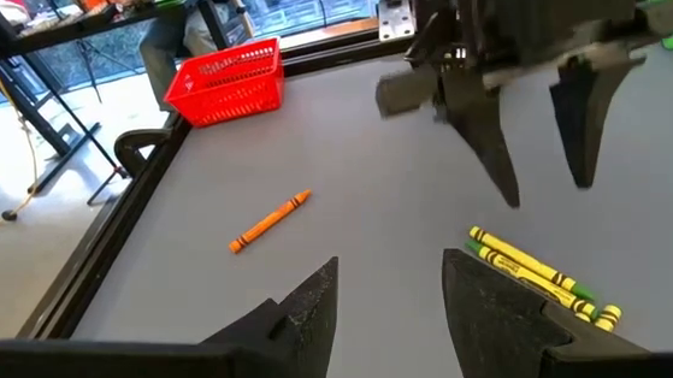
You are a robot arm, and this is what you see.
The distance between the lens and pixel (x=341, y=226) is 0.338 m.
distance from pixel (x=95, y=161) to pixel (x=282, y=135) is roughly 2.486 m
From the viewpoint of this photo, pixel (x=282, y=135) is 0.479 m away.
